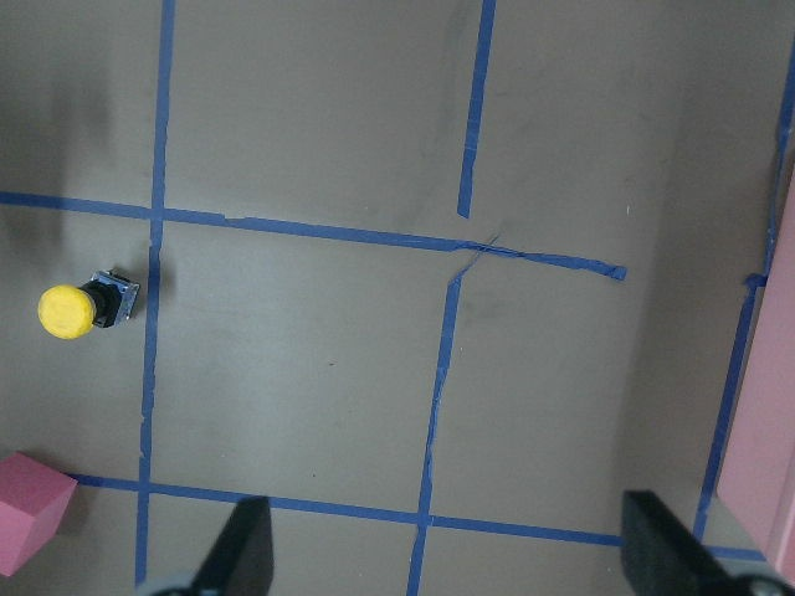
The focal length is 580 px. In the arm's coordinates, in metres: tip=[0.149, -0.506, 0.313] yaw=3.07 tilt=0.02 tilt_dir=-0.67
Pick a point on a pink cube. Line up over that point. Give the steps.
Pink cube: at (34, 491)
Spot straight below the gripper: (424, 335)
Gap right in the image ≈ -0.319 m
Gap up in the image ≈ -0.119 m
Image right, in the arm's axes = (cos(yaw), sin(yaw)) = (cos(3.07), sin(3.07)) = (-0.997, 0.072)
Image up, in the arm's axes = (-sin(yaw), cos(yaw)) = (-0.072, -0.997)
Move = gap right × image right + gap up × image up = -0.319 × (-0.997, 0.072) + (-0.119) × (-0.072, -0.997) = (0.327, 0.096) m
Target = tip + move = (0.149, -0.506) + (0.327, 0.096) = (0.476, -0.410) m
Distance to move = √(0.327² + 0.096²) = 0.341 m
Lined up already (within 0.02 m)? 0.341 ≥ 0.02, so no
